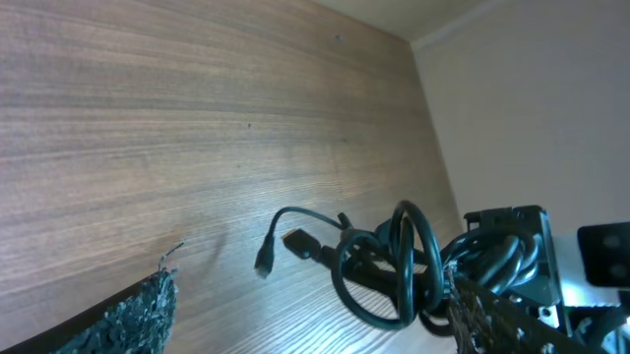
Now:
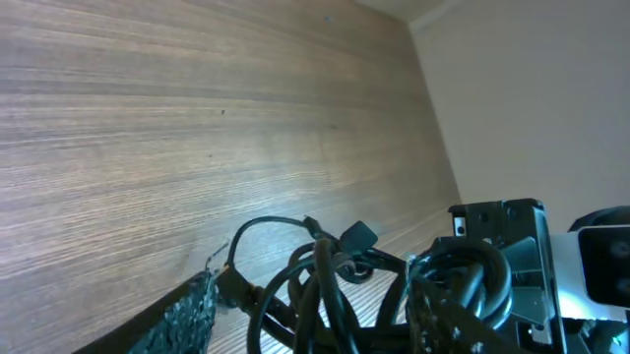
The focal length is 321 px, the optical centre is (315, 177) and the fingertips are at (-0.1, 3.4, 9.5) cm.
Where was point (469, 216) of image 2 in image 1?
[482, 221]
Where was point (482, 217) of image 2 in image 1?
[495, 221]
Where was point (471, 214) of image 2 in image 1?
[484, 219]
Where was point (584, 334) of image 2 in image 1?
[580, 332]
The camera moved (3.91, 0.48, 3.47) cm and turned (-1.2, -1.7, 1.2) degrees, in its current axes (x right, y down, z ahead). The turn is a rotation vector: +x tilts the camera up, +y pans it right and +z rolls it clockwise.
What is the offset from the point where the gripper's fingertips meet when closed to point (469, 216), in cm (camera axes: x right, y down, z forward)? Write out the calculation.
Match in image 1: (482, 221)
Lens distortion: small
With the camera's turn undone = (482, 221) rotated by (1.2, 1.7, -1.2) degrees = (495, 211)
Shift in x = 495 - 469 = 26 px
Pixels from centre = 495 - 315 = 180 px
Depth = (focal length * move right - pixels from centre * move ahead) / shift = (321 * 3.91 - 180 * 3.47) / 26 = (1255.11 - 624.6) / 26 = 630.51 / 26 = 24.3 cm
Right of the camera = (x - centre x) * depth / focal length = (469 - 315) * 24.3 / 321 = 11.7 cm
Down from the camera = (y - centre y) * depth / focal length = (216 - 177) * 24.3 / 321 = 3.0 cm
Offset = (right, down, depth) - fingertips = (11.7, 3.0, 24.3) - (-0.1, 3.4, 9.5) = (11.8, -0.4, 14.8) cm
Would closing now pinch that exact spot? no
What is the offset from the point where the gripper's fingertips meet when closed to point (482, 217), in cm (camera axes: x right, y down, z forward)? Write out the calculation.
Match in image 1: (495, 221)
Lens distortion: small
With the camera's turn undone = (495, 221) rotated by (1.2, 1.7, -1.2) degrees = (508, 211)
Shift in x = 508 - 482 = 26 px
Pixels from centre = 508 - 315 = 193 px
Depth = (focal length * move right - pixels from centre * move ahead) / shift = (321 * 3.91 - 193 * 3.47) / 26 = (1255.11 - 669.71) / 26 = 585.4 / 26 = 22.5 cm
Right of the camera = (x - centre x) * depth / focal length = (482 - 315) * 22.5 / 321 = 11.7 cm
Down from the camera = (y - centre y) * depth / focal length = (217 - 177) * 22.5 / 321 = 2.8 cm
Offset = (right, down, depth) - fingertips = (11.7, 2.8, 22.5) - (-0.1, 3.4, 9.5) = (11.8, -0.6, 13.0) cm
Would closing now pinch that exact spot? no
